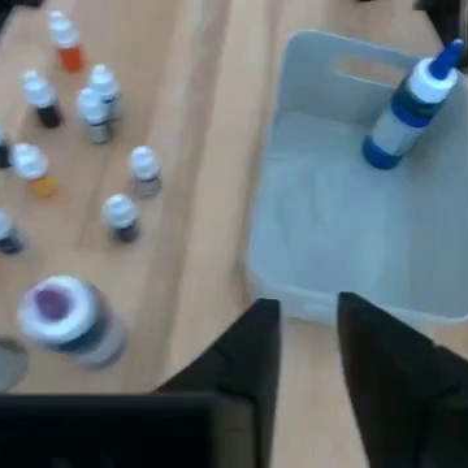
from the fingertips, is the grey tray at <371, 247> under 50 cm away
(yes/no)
Yes.
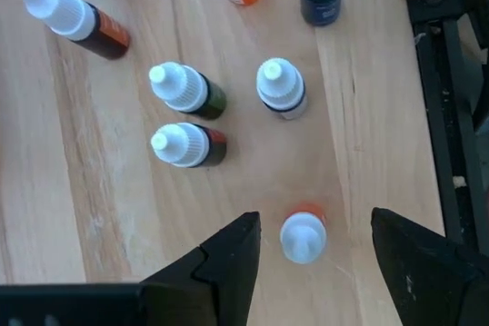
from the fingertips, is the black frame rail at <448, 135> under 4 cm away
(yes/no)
No.
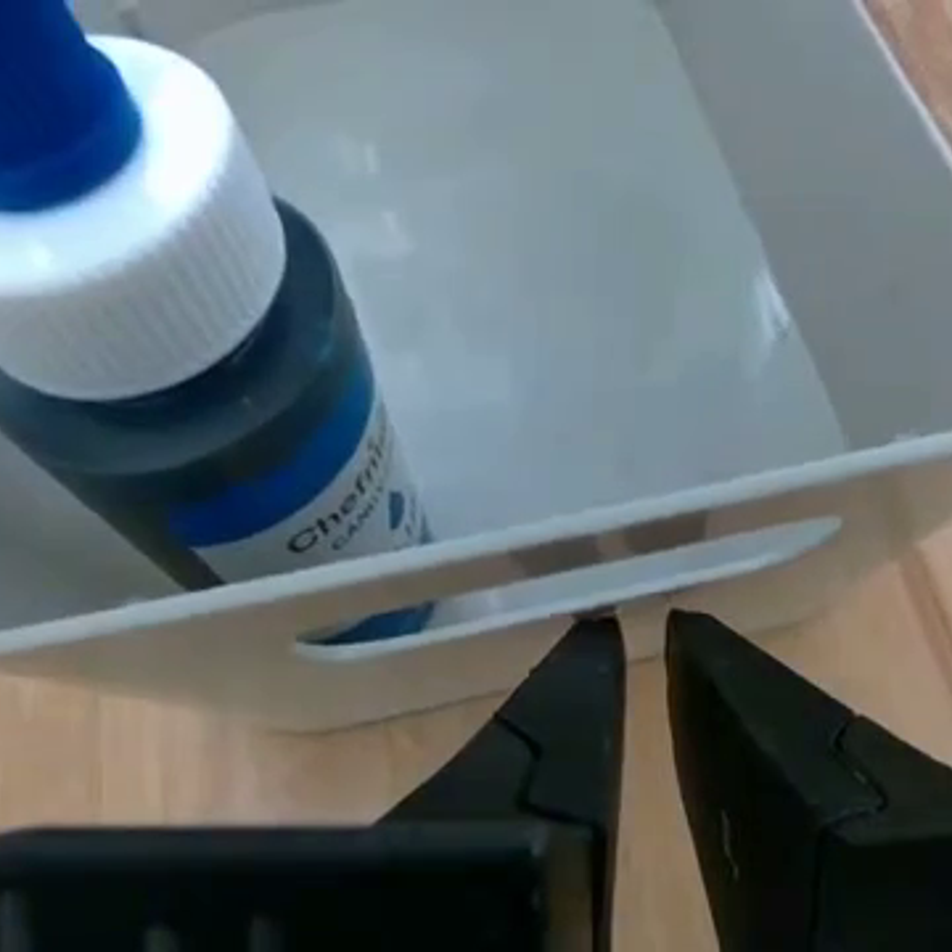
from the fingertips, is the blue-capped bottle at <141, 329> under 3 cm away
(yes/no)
No.
